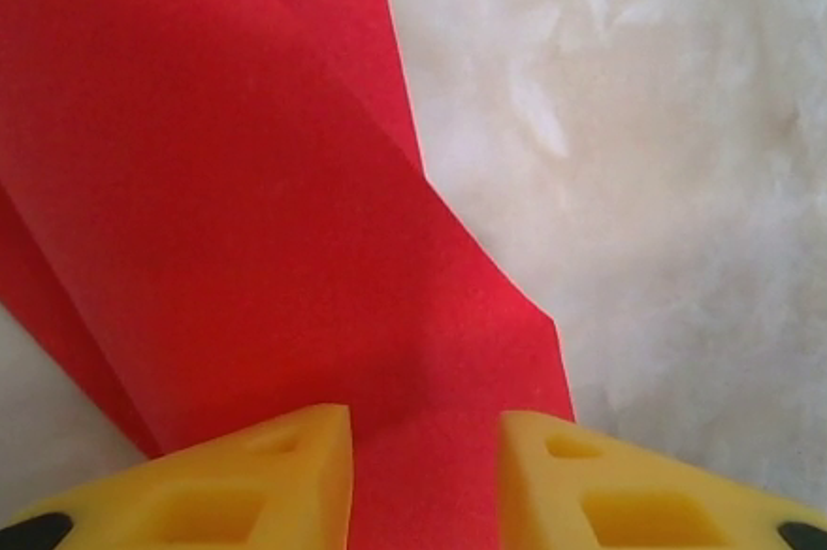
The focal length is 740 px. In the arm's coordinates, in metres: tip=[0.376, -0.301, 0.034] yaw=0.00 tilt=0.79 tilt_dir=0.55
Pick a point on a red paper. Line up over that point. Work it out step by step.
Red paper: pixel (255, 255)
Spot straight below the gripper: (392, 424)
Offset right in the image ≈ -0.018 m
Offset up in the image ≈ 0.024 m
Image right, in the arm's axes = (cos(yaw), sin(yaw)) = (cos(0.00), sin(0.00)) = (1.000, 0.000)
Image up, in the arm's axes = (-sin(yaw), cos(yaw)) = (0.000, 1.000)
Move = offset right × image right + offset up × image up = -0.018 × (1.000, 0.000) + 0.024 × (0.000, 1.000) = (-0.018, 0.024) m
Goal = tip + move = (0.376, -0.301) + (-0.018, 0.024) = (0.358, -0.277) m
Length of the move = √((-0.018)² + 0.024²) = 0.030 m
Lined up already (within 0.02 m)? 0.030 ≥ 0.02, so no
